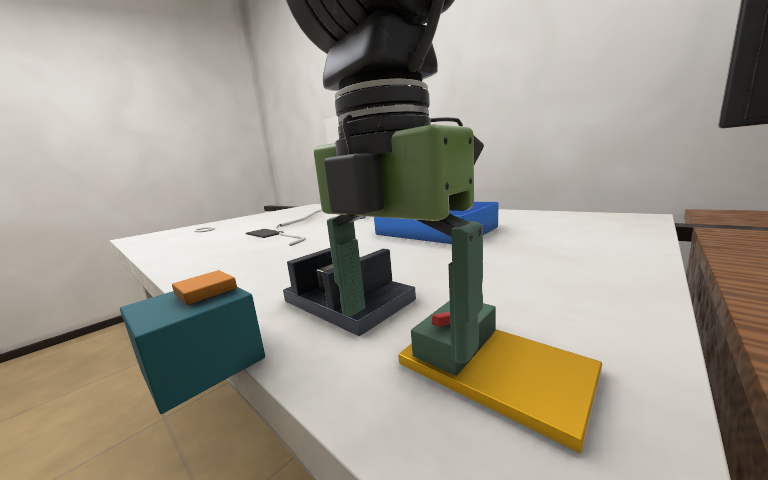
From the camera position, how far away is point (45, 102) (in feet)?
5.84

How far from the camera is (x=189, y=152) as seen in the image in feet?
7.73

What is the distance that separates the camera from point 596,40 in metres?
1.07

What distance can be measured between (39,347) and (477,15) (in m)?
3.18

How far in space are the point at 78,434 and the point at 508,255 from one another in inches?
69.82

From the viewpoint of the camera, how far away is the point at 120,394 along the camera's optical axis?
1.38m

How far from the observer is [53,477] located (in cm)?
100.1

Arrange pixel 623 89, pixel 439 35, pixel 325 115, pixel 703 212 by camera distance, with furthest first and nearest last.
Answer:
1. pixel 325 115
2. pixel 439 35
3. pixel 623 89
4. pixel 703 212

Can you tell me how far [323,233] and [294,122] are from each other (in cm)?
185.4

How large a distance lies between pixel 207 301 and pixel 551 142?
1.40m

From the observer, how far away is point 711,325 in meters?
0.58

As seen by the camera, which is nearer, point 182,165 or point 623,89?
point 623,89

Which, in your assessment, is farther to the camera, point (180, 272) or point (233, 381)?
point (180, 272)

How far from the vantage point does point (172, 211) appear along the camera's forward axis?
2.31 m

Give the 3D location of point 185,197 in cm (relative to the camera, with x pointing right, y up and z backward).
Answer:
(-162.9, 34.9, -236.8)

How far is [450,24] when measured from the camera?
1.41m

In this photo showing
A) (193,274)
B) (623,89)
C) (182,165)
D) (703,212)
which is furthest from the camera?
(182,165)

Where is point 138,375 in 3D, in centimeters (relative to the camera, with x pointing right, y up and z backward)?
(-128.3, -70.8, -150.8)

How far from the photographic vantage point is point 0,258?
1715 mm

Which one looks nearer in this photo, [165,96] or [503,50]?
[503,50]

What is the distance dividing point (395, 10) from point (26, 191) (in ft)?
8.93

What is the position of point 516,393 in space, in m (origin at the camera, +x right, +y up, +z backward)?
(0.108, -0.125, -0.235)

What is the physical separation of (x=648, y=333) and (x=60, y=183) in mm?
2870
